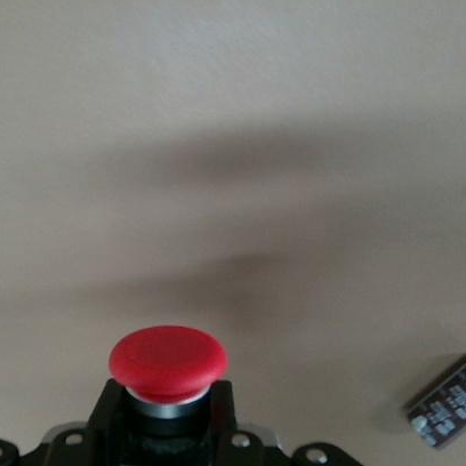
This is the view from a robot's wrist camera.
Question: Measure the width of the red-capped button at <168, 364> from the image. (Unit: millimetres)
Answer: I'd put it at 38 mm.

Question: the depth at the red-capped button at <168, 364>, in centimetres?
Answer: Roughly 14.0 cm.

